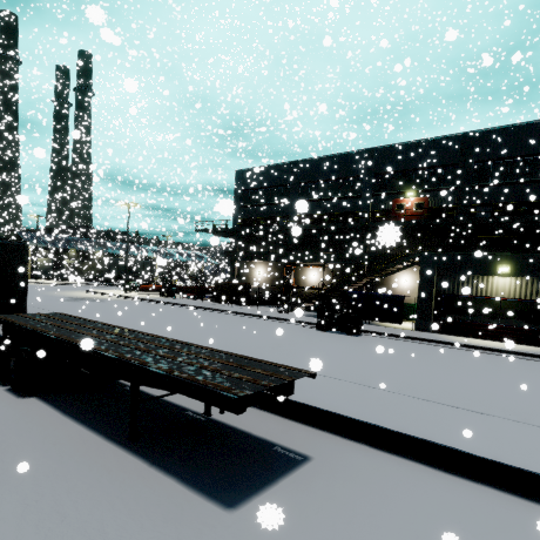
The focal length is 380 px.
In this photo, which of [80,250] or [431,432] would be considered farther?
[80,250]

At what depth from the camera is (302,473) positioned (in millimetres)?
6043

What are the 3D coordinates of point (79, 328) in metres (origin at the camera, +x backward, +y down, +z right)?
(-9.82, 1.57, -5.06)

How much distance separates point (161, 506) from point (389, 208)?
32305 mm

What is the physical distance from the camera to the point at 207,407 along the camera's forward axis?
8.05 m

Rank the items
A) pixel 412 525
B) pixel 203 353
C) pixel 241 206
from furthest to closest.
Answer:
pixel 241 206, pixel 203 353, pixel 412 525

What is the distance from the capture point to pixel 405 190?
3289 centimetres

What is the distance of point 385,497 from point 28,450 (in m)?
6.03

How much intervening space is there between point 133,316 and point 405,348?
16514mm

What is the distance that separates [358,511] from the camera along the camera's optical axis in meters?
5.09

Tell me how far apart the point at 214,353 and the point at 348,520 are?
3.95 m

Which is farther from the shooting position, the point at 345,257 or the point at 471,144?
the point at 345,257

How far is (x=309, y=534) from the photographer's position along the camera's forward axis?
4533mm

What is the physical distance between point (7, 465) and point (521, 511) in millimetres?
7935

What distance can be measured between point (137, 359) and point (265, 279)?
34943 millimetres

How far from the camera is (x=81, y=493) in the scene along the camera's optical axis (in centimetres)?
490

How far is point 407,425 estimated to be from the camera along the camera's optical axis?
7299 mm

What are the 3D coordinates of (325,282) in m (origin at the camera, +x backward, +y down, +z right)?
(-35.37, 1.30, 5.21)

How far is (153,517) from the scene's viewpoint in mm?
4641

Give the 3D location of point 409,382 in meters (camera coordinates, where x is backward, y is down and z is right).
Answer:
(-11.75, 3.61, 4.43)

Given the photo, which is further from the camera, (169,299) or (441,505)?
(169,299)

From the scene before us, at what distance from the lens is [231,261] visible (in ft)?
146

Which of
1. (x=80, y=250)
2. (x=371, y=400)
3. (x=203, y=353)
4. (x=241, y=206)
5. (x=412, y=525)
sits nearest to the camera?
(x=412, y=525)
